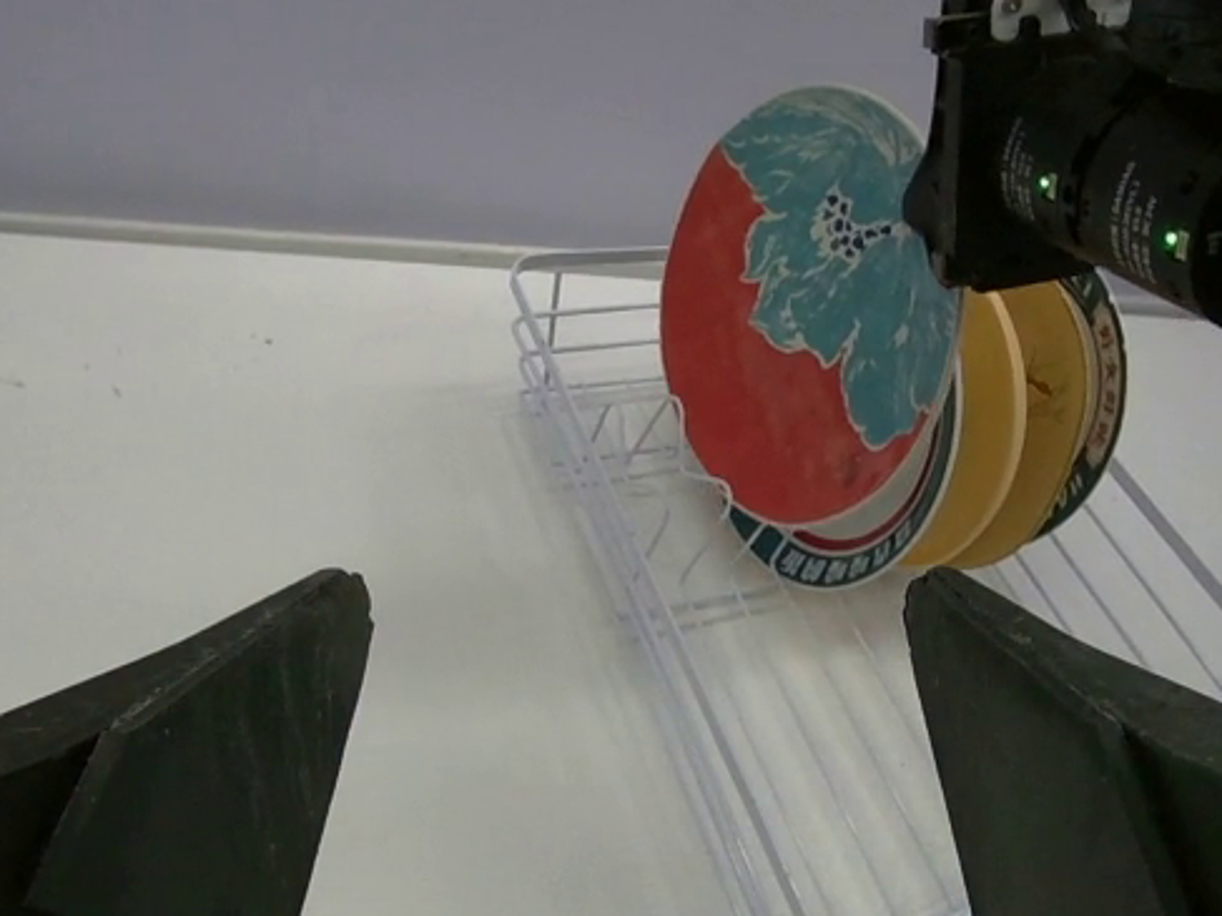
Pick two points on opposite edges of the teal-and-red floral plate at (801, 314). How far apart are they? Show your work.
Physical span ≈ 20.1 cm
Edge pixels: (756, 110), (855, 507)
Span in the image = √((855 − 756)² + (507 − 110)²) = 409 px
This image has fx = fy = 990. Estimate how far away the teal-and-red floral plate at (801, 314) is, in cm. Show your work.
Distance from the camera = focal length × physical span / span in the image = 990 × 20.1 / 409 = 48.7 cm
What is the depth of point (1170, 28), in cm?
21.9
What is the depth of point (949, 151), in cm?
31.4
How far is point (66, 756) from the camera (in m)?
0.079
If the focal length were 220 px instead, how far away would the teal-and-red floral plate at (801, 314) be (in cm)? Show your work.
Distance from the camera = focal length × physical span / span in the image = 220 × 20.1 / 409 = 10.8 cm
